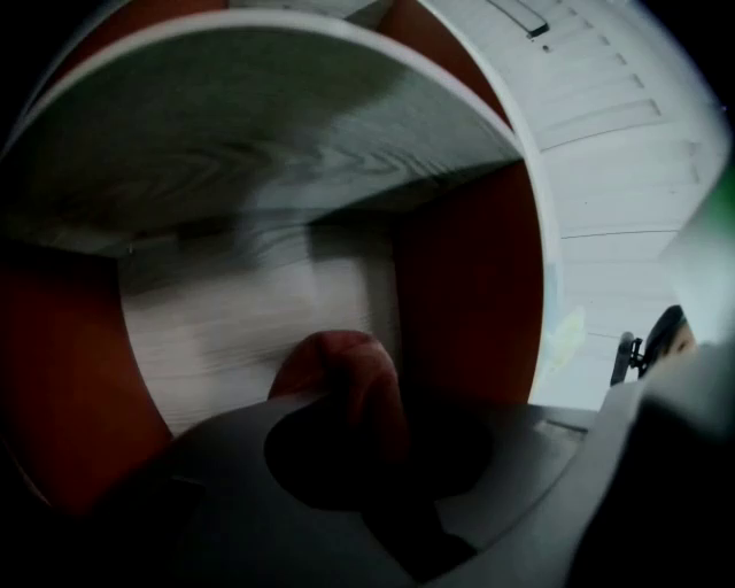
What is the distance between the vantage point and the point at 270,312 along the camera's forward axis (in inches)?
5.27

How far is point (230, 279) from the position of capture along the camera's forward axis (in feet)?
0.384

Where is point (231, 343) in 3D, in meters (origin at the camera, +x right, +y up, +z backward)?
(-0.116, -0.043, -0.119)

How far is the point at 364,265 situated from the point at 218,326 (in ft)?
0.464

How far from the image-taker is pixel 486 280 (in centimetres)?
9.4

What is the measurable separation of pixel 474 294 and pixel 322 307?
123mm

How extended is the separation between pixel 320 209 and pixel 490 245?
0.115 m

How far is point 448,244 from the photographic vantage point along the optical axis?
0.116 meters

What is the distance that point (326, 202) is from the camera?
0.107 metres

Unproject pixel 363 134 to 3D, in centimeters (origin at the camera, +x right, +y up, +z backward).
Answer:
(-0.3, 5.8, -5.1)

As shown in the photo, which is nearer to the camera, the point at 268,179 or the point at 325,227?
the point at 268,179

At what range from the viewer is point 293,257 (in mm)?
139

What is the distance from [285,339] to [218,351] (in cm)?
6.0

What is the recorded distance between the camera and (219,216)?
0.290 ft

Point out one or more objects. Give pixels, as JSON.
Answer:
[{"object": "red cloth", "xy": [343, 371]}]

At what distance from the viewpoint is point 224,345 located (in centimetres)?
11.7

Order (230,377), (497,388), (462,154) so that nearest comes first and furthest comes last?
(462,154), (497,388), (230,377)

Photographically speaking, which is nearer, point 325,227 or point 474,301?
point 474,301
